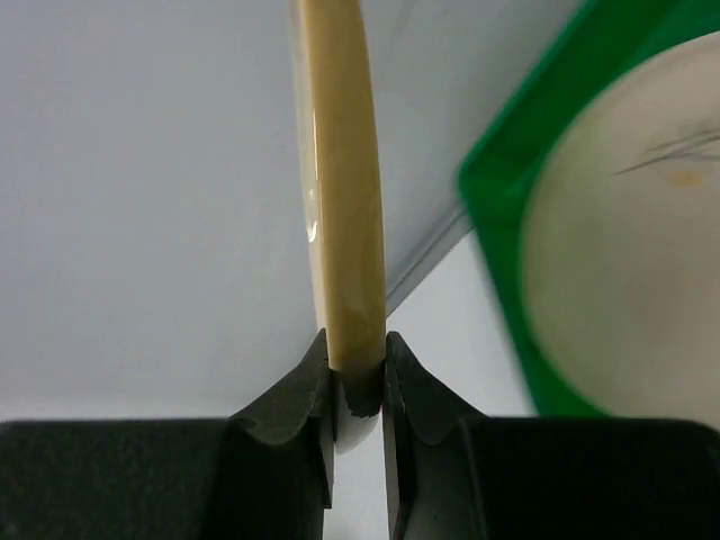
Is the spot at pixel (x=117, y=217) farther from the camera than the spot at pixel (x=143, y=407), or is it the other way around? Use a full sentence. Given the spot at pixel (x=117, y=217) and the spot at pixel (x=143, y=407), the farther one from the lens is the spot at pixel (x=143, y=407).
What's the distance to the spot at pixel (x=509, y=155) from the camera position? Use a full sentence. The camera sees the spot at pixel (x=509, y=155) at a depth of 39 centimeters.
What's the camera's distance to the spot at pixel (x=478, y=204)? Use a full sentence. The estimated depth of the spot at pixel (x=478, y=204) from the camera is 40 centimeters.
Which of the spot at pixel (x=109, y=259) and the spot at pixel (x=296, y=275) is the camera farther from? Use a full sentence. Depth comparison of the spot at pixel (x=109, y=259) and the spot at pixel (x=296, y=275): the farther is the spot at pixel (x=296, y=275).
the depth at the spot at pixel (x=187, y=330)? Use a full sentence. The estimated depth of the spot at pixel (x=187, y=330) from the camera is 69 centimeters.
Roughly how far is the spot at pixel (x=509, y=155) from the spot at pixel (x=296, y=275) in the actual scene? Use a full sentence. From the spot at pixel (x=509, y=155) to the spot at pixel (x=296, y=275) it is 34 centimeters.
Give an estimate of the distance between the spot at pixel (x=109, y=259) and the spot at pixel (x=143, y=407). Use a full sentence. Going straight from the spot at pixel (x=109, y=259) to the spot at pixel (x=143, y=407) covers 49 centimeters.
